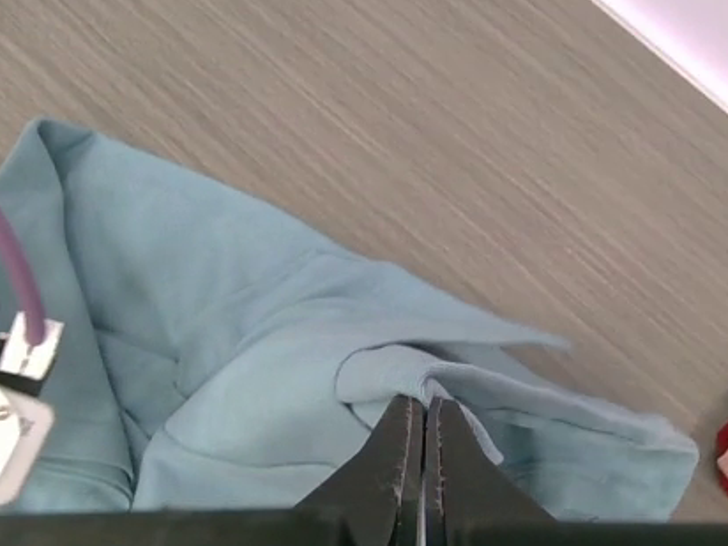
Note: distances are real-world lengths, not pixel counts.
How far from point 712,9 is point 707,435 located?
0.289 m

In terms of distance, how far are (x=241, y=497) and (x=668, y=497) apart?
23.2 cm

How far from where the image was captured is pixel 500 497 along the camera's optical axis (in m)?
0.087

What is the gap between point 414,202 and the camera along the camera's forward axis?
46.4 cm

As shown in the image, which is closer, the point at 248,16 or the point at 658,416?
the point at 658,416

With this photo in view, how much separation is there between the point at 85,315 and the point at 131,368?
0.039 m

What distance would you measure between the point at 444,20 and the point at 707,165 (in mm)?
216

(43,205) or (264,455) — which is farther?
(43,205)

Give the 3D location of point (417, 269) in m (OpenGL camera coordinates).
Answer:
(0.035, 0.002, -0.448)

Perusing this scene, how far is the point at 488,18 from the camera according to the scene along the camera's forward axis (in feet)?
1.686

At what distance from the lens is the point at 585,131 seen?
0.483 metres

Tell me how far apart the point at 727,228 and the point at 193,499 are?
38.4 centimetres

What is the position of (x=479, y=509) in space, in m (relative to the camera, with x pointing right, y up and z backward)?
(0.014, -0.029, -0.082)

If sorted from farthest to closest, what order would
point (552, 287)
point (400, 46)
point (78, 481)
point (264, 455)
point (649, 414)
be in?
point (400, 46) → point (552, 287) → point (649, 414) → point (78, 481) → point (264, 455)

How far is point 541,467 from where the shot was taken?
14.55 inches

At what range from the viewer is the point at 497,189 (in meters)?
0.468

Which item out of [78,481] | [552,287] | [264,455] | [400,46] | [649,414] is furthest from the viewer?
[400,46]

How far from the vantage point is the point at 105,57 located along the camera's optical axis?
1.629ft

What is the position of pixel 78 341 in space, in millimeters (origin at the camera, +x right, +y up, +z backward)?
(-160, -40, -407)

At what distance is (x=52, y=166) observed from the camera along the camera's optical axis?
1.459 feet

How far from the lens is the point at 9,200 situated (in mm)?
434

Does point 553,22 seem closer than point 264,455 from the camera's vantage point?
No

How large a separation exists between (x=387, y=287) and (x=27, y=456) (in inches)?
8.22
